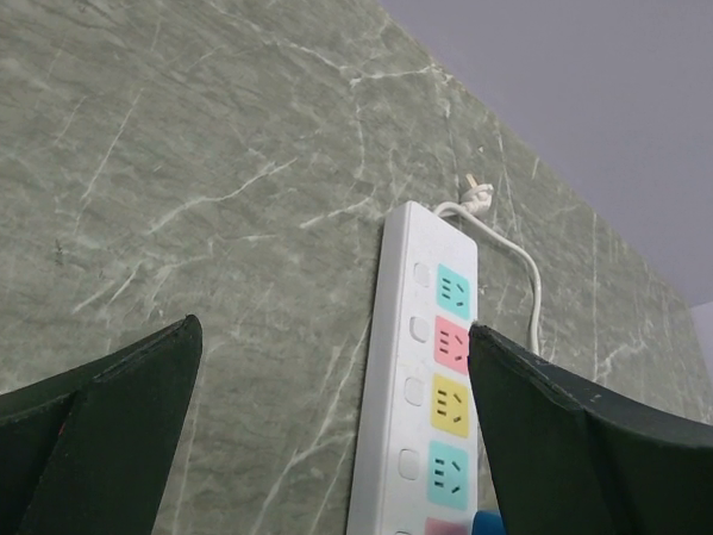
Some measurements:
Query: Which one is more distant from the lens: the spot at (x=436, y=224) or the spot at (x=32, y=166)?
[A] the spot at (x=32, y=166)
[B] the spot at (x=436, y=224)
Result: [B]
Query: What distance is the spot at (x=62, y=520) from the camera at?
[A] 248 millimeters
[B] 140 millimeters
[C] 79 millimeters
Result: [C]
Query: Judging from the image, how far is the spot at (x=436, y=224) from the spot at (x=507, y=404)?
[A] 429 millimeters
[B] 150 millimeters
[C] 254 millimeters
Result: [C]
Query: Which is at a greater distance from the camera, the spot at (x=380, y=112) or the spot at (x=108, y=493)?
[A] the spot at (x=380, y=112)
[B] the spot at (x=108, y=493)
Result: [A]
